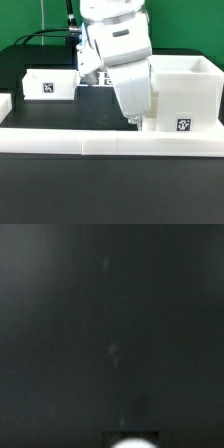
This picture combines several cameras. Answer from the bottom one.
How far back from the lens is the spot at x=213, y=367 in m?
=> Looks like 0.113 m.
Estimate how far the spot at x=136, y=328 lies from the spot at x=210, y=251 in the physical scene. Measure in m.
=> Straight line: 0.024 m.
If I'm looking through this camera, how far away is the spot at x=37, y=239 in m?
=> Somewhere near 0.099 m.
From this vantage point, how far off is the spot at x=169, y=439 in m?
=> 0.119 m.
What is the direct line distance between the spot at x=213, y=367 and the spot at x=169, y=439 in m?
=> ~0.019 m
Work out how far the spot at x=133, y=311 is from the camera's viewpoint. Measure in m.
=> That's 0.106 m.
Can you tell how far the spot at x=210, y=251 is from the camera in m?
=> About 0.103 m from the camera.
